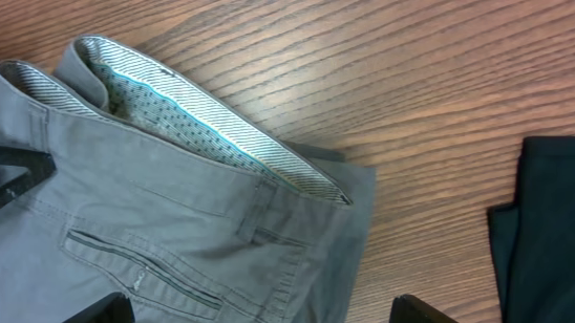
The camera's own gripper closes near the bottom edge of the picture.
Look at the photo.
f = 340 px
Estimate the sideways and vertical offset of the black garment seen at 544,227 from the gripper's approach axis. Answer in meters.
Right by 0.219 meters / down by 0.065 meters

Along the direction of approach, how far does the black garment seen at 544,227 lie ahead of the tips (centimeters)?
15.5 centimeters

